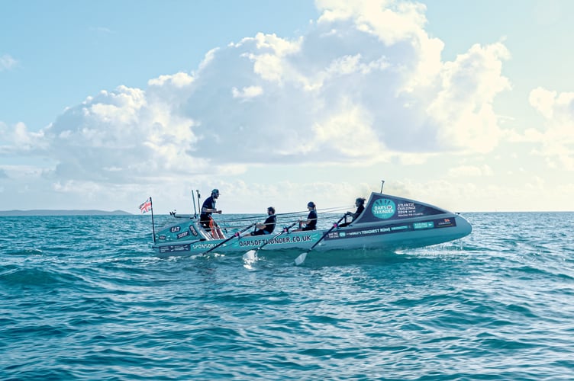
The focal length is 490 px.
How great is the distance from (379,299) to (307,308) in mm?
1915

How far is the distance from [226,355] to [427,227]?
12.0m

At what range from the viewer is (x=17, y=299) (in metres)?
12.2

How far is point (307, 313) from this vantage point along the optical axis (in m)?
10.4

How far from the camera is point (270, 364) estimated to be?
7.35 m

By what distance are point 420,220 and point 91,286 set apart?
11379 mm

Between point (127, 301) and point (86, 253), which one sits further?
point (86, 253)

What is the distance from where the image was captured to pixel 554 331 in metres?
9.01

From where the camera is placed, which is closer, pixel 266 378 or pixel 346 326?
pixel 266 378

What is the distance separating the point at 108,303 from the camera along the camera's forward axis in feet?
38.5

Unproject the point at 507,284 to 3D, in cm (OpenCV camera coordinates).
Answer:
(613, 261, 1355)

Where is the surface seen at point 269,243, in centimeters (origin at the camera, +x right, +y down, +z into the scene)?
(-67, 208, 1914)

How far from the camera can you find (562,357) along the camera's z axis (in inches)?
293

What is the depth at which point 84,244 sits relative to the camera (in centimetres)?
2942

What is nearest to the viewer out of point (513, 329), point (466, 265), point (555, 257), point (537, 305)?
point (513, 329)

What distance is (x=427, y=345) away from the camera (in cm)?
816

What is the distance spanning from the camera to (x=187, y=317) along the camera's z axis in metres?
10.1

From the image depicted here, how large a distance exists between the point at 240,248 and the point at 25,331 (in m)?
10.9

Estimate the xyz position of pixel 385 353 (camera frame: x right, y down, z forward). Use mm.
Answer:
(1559, 2602, 7766)

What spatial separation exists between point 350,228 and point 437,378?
1183 centimetres

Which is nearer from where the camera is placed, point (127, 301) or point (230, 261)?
point (127, 301)

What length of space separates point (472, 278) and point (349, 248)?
5201 millimetres

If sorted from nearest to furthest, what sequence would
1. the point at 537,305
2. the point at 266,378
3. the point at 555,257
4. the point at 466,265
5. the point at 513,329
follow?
the point at 266,378
the point at 513,329
the point at 537,305
the point at 466,265
the point at 555,257
